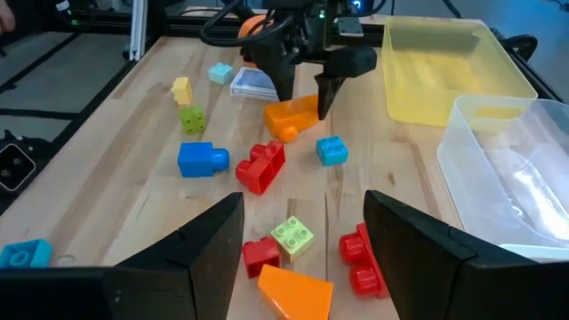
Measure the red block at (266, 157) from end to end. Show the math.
Physical size ≈ 6.6 cm
Endpoints: (245, 185), (278, 142)
Size in the image = √((278 - 245)² + (185 - 142)²) = 54 px
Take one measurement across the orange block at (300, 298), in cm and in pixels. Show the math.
Physical size ≈ 5.9 cm
Endpoints: (259, 287), (329, 307)
Size in the image = √((329 - 259)² + (307 - 287)²) = 73 px
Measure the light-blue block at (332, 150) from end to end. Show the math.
Physical size ≈ 3.9 cm
Endpoints: (316, 154), (346, 148)
Size in the image = √((346 - 316)² + (154 - 148)²) = 31 px
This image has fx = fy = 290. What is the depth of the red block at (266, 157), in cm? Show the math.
Depth = focal length × physical size / size in the image = 290 × 6.6 / 54 = 35.4 cm
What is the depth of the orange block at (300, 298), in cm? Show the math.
Depth = focal length × physical size / size in the image = 290 × 5.9 / 73 = 23.4 cm
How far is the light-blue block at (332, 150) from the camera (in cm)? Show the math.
Depth = focal length × physical size / size in the image = 290 × 3.9 / 31 = 36.5 cm
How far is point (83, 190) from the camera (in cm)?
34.6
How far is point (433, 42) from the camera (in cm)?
57.9
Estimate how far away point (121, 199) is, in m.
0.34
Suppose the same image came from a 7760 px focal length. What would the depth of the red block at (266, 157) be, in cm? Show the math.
Depth = focal length × physical size / size in the image = 7760 × 6.6 / 54 = 948.4 cm
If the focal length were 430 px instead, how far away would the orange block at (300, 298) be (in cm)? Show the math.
Depth = focal length × physical size / size in the image = 430 × 5.9 / 73 = 34.8 cm
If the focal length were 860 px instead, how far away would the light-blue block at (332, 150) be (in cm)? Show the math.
Depth = focal length × physical size / size in the image = 860 × 3.9 / 31 = 108.2 cm
